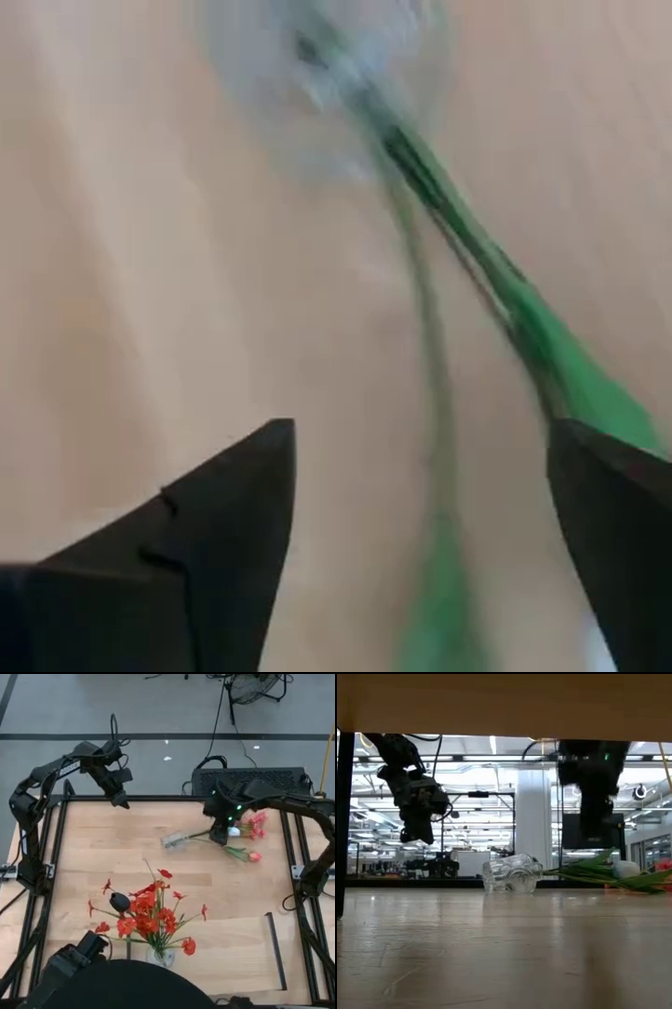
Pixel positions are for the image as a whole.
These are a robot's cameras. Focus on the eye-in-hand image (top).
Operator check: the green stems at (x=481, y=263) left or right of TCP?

Right.

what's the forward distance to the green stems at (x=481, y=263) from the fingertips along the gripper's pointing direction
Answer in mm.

~110 millimetres.

